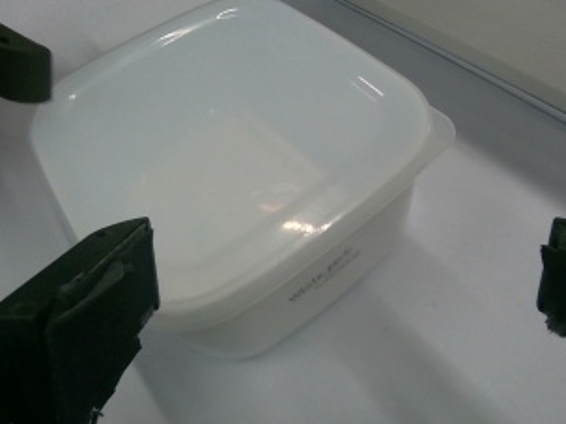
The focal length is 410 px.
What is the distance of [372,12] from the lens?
0.826 feet

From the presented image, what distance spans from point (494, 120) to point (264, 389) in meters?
0.166

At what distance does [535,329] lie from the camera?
0.144 metres

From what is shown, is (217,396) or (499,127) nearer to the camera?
(217,396)

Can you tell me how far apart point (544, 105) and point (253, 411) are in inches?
7.59

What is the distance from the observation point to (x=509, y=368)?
0.139m

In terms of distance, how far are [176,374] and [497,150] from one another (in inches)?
6.88

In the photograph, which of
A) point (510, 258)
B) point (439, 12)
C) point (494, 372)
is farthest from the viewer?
point (439, 12)

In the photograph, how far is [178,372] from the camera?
0.163 metres

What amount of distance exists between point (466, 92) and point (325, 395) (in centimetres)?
16.8

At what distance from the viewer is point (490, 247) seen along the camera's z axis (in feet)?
0.538

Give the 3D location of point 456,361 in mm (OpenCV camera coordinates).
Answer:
(64, 55, 144)

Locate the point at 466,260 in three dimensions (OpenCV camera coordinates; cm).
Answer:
(7.6, 2.0, 16.3)

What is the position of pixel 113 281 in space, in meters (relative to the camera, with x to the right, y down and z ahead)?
(-0.028, 0.012, 0.070)

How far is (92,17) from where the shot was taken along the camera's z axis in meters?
0.318

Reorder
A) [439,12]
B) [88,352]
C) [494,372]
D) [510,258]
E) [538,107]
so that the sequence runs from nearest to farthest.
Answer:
[88,352], [494,372], [510,258], [538,107], [439,12]

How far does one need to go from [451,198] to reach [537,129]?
60mm

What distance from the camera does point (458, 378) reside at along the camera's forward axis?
0.464ft

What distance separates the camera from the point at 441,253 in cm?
16.7

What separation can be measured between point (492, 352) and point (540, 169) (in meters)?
0.090

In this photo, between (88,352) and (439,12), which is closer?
(88,352)

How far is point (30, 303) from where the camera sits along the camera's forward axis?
5.8 cm
